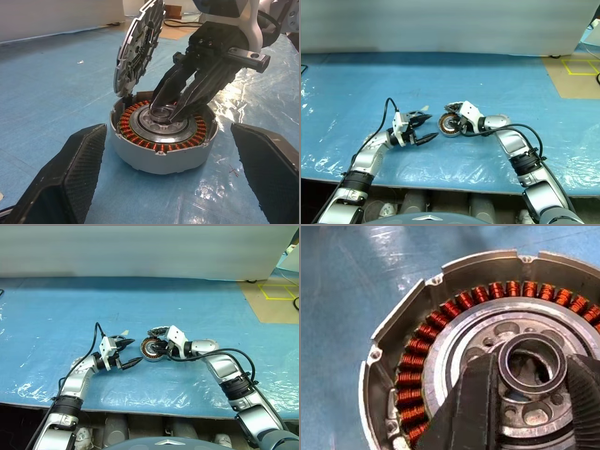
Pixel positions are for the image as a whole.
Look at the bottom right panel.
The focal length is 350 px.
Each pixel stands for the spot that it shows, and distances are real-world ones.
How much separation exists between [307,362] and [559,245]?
5.03 inches

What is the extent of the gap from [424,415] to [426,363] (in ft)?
0.052

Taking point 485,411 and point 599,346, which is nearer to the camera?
point 485,411

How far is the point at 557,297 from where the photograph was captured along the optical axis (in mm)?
122

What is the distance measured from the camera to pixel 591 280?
0.393 ft

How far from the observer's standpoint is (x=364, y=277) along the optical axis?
16.6 centimetres

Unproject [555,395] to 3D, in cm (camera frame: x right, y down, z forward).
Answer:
(2.9, 1.6, 9.6)

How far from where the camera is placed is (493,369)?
8.9 centimetres

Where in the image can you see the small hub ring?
(534, 346)

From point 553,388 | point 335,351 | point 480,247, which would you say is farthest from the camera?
point 480,247

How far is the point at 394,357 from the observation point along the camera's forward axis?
0.385ft

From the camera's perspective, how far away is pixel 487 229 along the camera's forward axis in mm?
181

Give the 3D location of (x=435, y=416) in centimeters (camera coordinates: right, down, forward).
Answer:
(-0.3, 1.6, 7.4)

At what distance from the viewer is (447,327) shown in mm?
117

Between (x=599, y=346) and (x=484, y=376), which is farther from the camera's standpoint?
(x=599, y=346)

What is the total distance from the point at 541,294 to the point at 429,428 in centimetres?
7.3

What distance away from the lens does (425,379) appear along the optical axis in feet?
0.355

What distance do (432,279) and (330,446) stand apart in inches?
2.60
